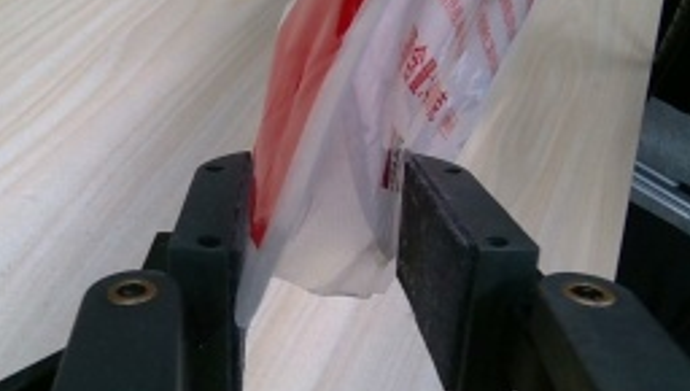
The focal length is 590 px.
Input: need distance pixel (454, 225) to pixel (74, 25)
In inches, please. Tell me briefly.
Output: Pixel (74, 25) lies at a distance from pixel (454, 225) of about 10.2 inches.
Input: Is it pixel (494, 238) or pixel (68, 287) that's closer to the camera? Tell me briefly.
Output: Measured from the camera, the closer of pixel (494, 238) and pixel (68, 287) is pixel (494, 238).
Input: What is the depth value of pixel (4, 176) (inches)? Tell me briefly.
Output: The camera sees pixel (4, 176) at a depth of 8.8 inches.
